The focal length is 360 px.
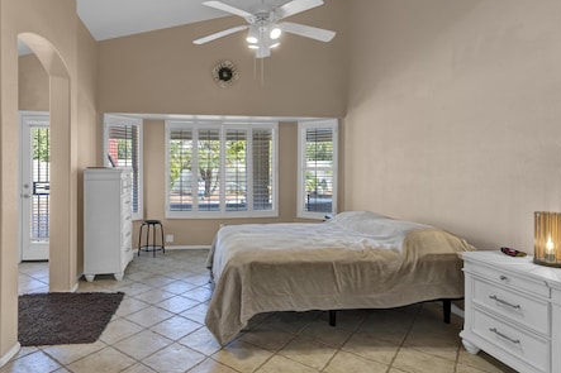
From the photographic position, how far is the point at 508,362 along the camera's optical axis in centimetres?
253

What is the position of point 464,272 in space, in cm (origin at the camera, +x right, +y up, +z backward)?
(137, -65, -298)

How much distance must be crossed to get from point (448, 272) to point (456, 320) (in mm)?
646

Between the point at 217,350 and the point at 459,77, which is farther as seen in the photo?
the point at 459,77

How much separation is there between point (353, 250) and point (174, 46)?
383 centimetres

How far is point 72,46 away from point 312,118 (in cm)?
347

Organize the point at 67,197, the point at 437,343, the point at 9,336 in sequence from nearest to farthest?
the point at 9,336 < the point at 437,343 < the point at 67,197

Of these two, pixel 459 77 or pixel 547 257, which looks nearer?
pixel 547 257

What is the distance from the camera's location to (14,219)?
2.32 m

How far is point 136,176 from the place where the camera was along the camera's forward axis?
5.48m

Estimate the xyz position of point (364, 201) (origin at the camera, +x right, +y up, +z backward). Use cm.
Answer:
(112, -20, -524)

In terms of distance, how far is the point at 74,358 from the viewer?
7.86 ft

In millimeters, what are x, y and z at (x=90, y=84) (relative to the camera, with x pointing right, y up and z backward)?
(-2484, 1340, -4360)

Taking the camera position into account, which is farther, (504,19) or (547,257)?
(504,19)

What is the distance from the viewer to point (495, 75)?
3.16m

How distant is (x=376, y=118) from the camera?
4.90 meters

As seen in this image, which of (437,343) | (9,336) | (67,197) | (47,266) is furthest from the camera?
(47,266)

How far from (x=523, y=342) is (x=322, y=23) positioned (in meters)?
4.62

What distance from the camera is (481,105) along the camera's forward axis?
330 centimetres

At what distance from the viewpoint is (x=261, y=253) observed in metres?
2.93

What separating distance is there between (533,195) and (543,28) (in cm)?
118

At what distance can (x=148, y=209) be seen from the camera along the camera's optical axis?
18.6 ft

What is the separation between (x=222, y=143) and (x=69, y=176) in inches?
108
